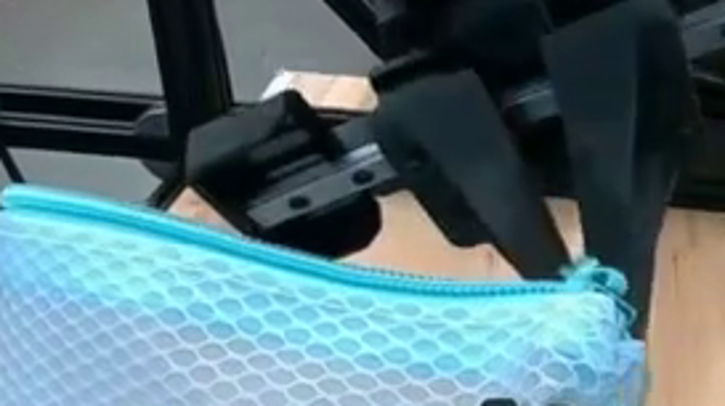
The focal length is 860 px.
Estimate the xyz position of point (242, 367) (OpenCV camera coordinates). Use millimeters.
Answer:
(-19, 27, 142)

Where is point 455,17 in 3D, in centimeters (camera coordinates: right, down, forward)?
(2.2, -4.3, 20.7)

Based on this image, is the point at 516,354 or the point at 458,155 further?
the point at 458,155

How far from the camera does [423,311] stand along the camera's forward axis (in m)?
0.13

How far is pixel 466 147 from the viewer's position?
194 mm

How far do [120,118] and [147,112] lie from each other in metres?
0.02

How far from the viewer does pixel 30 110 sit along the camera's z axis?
71.6 centimetres

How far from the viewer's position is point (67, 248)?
15.8 cm

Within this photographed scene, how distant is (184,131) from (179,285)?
0.48 metres

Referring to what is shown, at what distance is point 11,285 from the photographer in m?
0.16

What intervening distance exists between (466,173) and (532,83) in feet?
0.10

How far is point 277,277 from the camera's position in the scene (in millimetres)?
144

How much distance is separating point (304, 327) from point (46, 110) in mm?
629

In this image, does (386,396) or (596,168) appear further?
(596,168)

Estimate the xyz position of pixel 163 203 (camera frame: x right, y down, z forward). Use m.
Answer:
(-0.134, 0.002, 0.609)

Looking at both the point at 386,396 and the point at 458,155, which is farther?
the point at 458,155

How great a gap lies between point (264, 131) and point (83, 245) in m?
0.09

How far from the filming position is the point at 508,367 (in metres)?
0.12

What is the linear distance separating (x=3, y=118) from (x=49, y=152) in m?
0.04

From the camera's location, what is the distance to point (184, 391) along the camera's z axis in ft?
0.48

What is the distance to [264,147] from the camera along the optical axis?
9.46 inches
